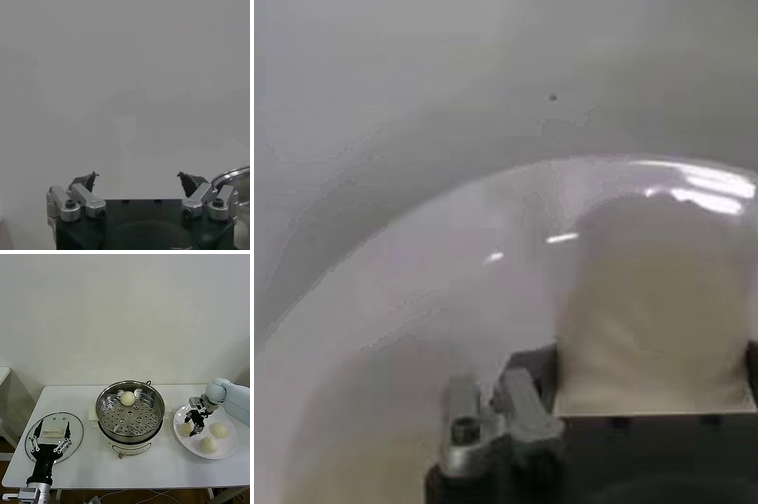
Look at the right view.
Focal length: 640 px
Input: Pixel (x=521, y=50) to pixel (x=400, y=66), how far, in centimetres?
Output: My estimate is 5.0 centimetres.
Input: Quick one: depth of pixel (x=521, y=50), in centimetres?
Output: About 26.4 centimetres.
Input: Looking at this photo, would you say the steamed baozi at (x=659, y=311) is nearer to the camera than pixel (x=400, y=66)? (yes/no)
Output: yes
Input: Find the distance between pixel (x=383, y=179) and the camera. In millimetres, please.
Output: 270 millimetres, roughly.
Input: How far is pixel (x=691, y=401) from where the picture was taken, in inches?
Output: About 8.6 inches from the camera.
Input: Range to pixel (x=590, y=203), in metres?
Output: Somewhere near 0.239 metres.
